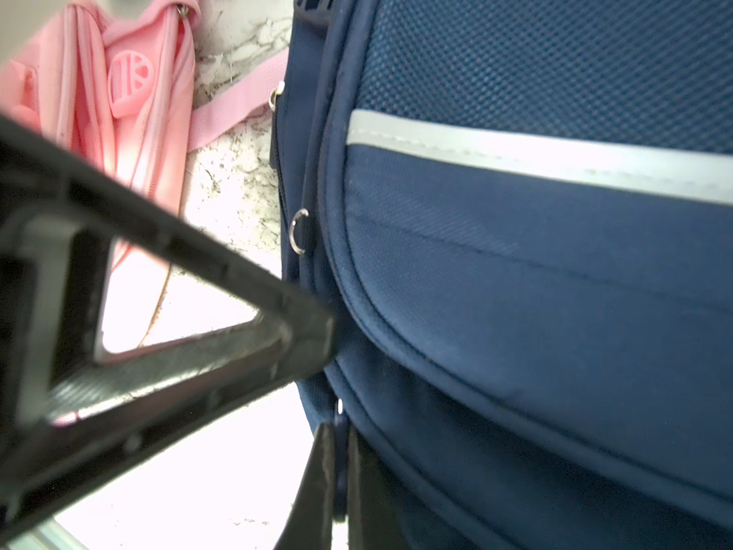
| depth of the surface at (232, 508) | 17.0 cm |
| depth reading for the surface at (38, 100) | 18.7 cm |
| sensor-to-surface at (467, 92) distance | 7.6 cm |
